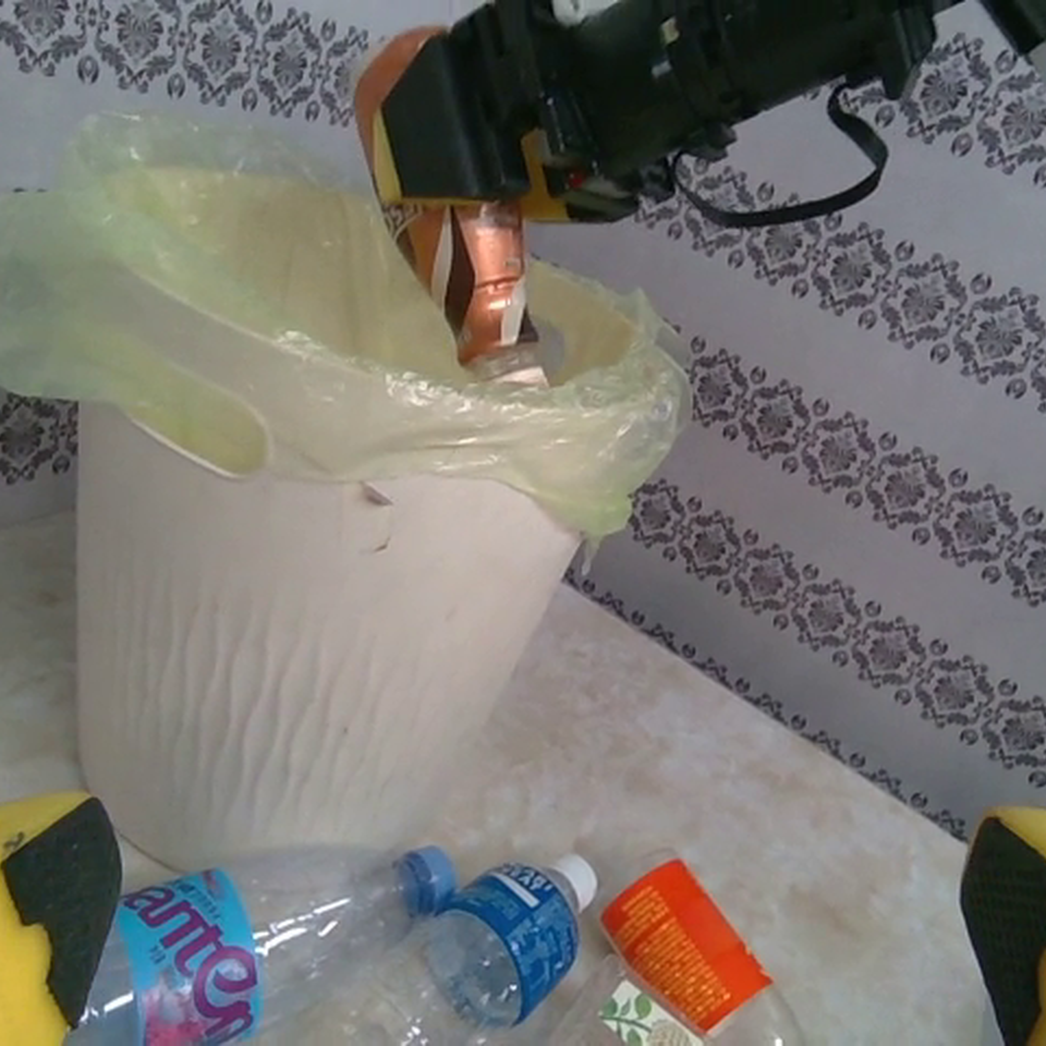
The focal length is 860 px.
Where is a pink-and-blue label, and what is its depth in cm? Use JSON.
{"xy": [186, 927], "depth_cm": 33.9}
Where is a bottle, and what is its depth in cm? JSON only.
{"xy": [221, 953], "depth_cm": 33.8}
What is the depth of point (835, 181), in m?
0.656
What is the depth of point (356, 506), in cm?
30.5
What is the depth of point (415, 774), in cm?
42.4
